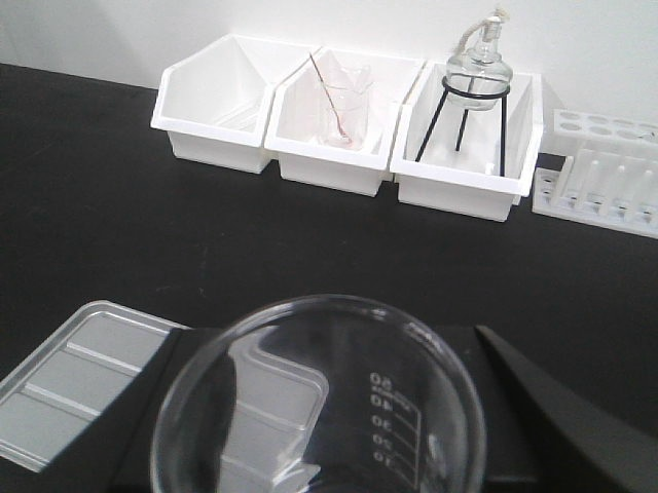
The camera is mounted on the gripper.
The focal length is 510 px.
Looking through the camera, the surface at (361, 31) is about 73.9 cm away.
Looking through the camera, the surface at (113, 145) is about 72.7 cm away.
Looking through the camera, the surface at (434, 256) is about 54.8 cm away.
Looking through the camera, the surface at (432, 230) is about 58.5 cm away.
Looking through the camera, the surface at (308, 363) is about 10.6 cm away.
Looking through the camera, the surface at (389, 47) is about 74.1 cm away.
